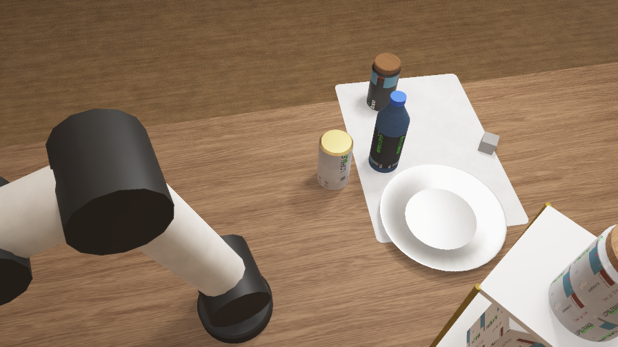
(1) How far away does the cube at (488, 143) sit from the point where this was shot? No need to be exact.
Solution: Around 40 inches.
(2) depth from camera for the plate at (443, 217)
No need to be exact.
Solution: 37 inches from the camera.
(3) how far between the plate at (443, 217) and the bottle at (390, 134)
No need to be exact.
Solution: roughly 8 inches
